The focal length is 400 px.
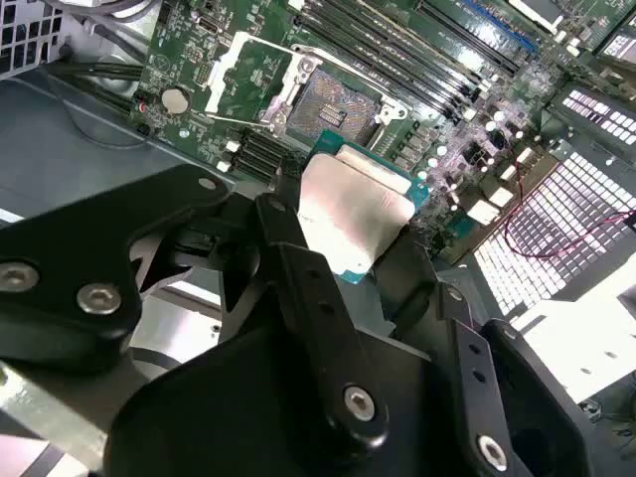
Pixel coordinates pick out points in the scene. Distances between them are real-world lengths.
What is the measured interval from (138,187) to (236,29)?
0.237m

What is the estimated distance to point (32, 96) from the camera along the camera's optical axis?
0.955 feet

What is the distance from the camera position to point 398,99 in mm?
306

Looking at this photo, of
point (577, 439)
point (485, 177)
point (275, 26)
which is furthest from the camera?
point (485, 177)

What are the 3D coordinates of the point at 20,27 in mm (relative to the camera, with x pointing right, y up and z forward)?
(-187, 132, 246)

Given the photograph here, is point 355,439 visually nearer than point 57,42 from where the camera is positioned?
Yes

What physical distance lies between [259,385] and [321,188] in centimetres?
8.7

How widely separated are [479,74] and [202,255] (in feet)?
0.899

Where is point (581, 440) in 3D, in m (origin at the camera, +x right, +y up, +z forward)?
(0.055, -0.042, 0.081)

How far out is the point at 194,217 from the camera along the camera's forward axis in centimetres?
9.6

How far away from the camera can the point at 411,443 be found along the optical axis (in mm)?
67

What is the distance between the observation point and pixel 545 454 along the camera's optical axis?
86 mm

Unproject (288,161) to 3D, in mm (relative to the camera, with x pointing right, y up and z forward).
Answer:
(-10, 27, 140)

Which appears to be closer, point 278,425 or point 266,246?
point 278,425

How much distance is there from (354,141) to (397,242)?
192 millimetres

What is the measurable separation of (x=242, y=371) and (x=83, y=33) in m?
0.338

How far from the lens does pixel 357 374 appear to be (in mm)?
66

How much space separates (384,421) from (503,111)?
1.024 feet

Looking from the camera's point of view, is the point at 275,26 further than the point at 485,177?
No

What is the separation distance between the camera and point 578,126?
0.281m

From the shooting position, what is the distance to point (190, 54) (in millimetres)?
291

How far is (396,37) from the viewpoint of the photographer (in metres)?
0.280

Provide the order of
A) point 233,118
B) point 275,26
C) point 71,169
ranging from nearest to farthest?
point 71,169
point 275,26
point 233,118
